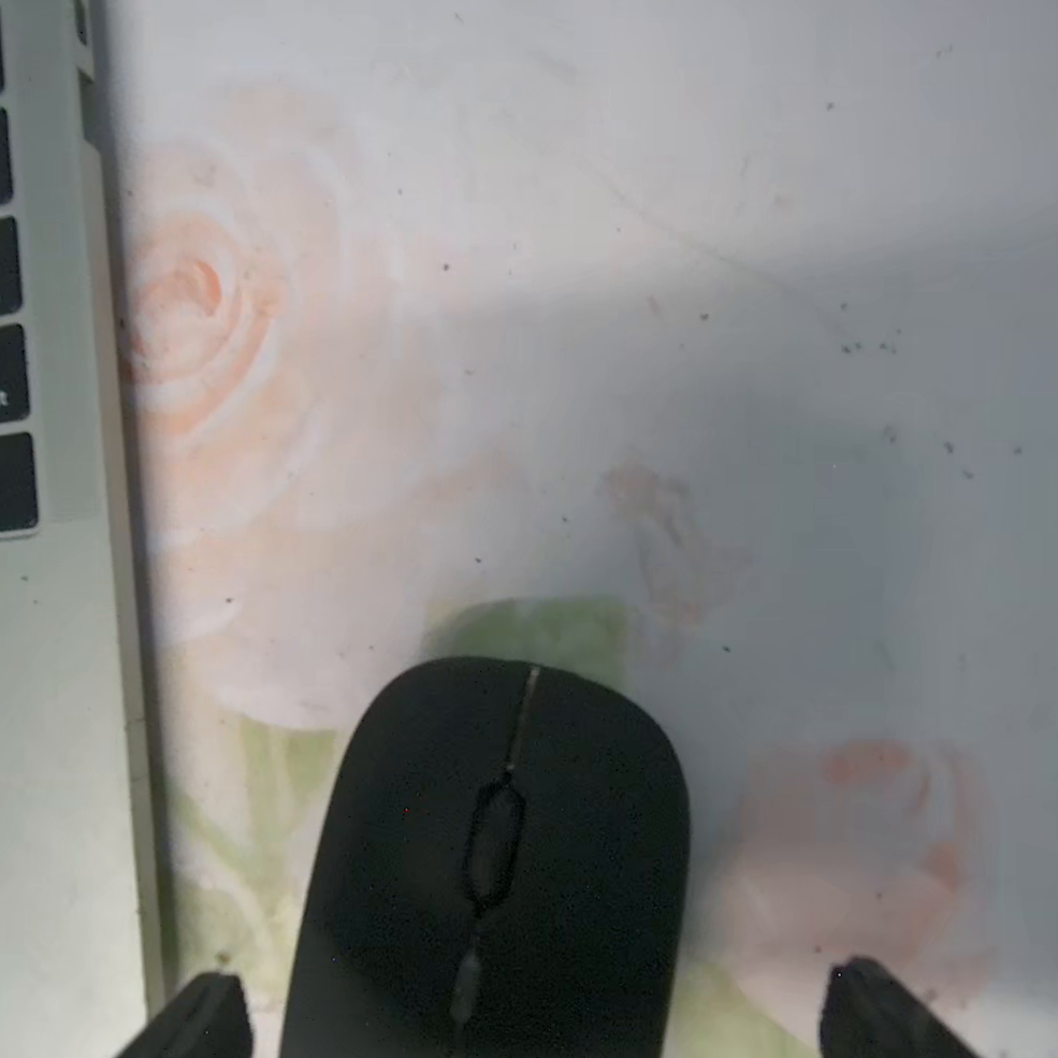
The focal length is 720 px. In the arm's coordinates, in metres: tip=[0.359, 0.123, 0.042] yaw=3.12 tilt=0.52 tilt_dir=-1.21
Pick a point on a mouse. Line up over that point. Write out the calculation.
Mouse: pixel (487, 865)
Spot straight below the gripper: (531, 956)
Offset right in the picture ≈ -0.006 m
Offset up in the picture ≈ 0.012 m
Picture right, in the arm's axes = (cos(yaw), sin(yaw)) = (cos(3.12), sin(3.12)) = (-1.000, 0.022)
Picture up, in the arm's axes = (-sin(yaw), cos(yaw)) = (-0.022, -1.000)
Move = offset right * picture right + offset up * picture up = -0.006 * (-1.000, 0.022) + 0.012 * (-0.022, -1.000) = (0.006, -0.012) m
New position = tip + move = (0.359, 0.123) + (0.006, -0.012) = (0.365, 0.111) m
Distance to move = sqrt(0.006^2 + (-0.012)^2) = 0.013 m
Lined up before moving (within 0.02 m)? 0.013 < 0.02, so yes
